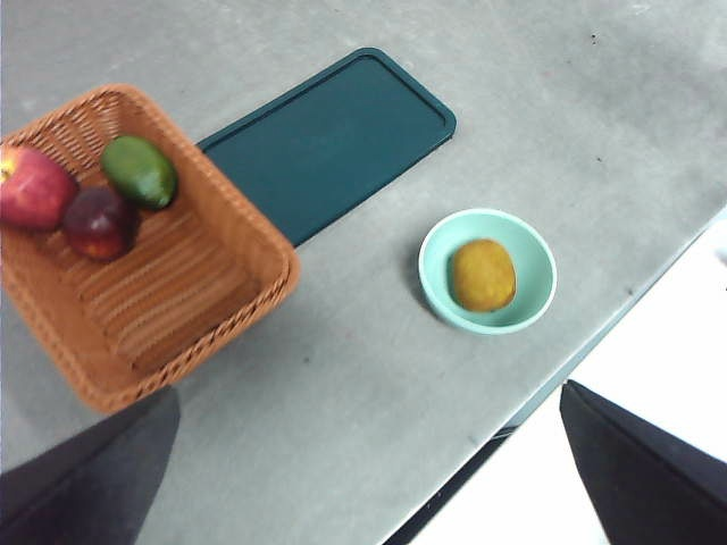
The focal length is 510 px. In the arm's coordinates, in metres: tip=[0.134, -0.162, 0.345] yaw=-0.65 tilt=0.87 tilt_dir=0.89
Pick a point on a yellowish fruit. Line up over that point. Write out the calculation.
Yellowish fruit: at (483, 274)
Spot straight below the gripper: (361, 515)
Offset right in the image ≈ 0.107 m
Offset up in the image ≈ 0.191 m
Image right, in the arm's axes = (cos(yaw), sin(yaw)) = (cos(-0.65), sin(-0.65)) = (0.796, -0.605)
Image up, in the arm's axes = (-sin(yaw), cos(yaw)) = (0.605, 0.796)
Move = offset right × image right + offset up × image up = 0.107 × (0.796, -0.605) + 0.191 × (0.605, 0.796) = (0.201, 0.087) m
New position = tip + move = (0.134, -0.162) + (0.201, 0.087) = (0.335, -0.075) m
Distance to move = √(0.201² + 0.087²) = 0.219 m
Already lined up (within 0.02 m)? 0.219 ≥ 0.02, so no
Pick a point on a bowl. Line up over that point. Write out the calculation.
Bowl: at (428, 267)
Spot straight below the gripper: (361, 515)
Offset right in the image ≈ 0.062 m
Offset up in the image ≈ 0.209 m
Image right, in the arm's axes = (cos(yaw), sin(yaw)) = (cos(-0.65), sin(-0.65)) = (0.796, -0.605)
Image up, in the arm's axes = (-sin(yaw), cos(yaw)) = (0.605, 0.796)
Move = offset right × image right + offset up × image up = 0.062 × (0.796, -0.605) + 0.209 × (0.605, 0.796) = (0.176, 0.129) m
New position = tip + move = (0.134, -0.162) + (0.176, 0.129) = (0.310, -0.033) m
Distance to move = √(0.176² + 0.129²) = 0.218 m
Already lined up (within 0.02 m)? 0.218 ≥ 0.02, so no
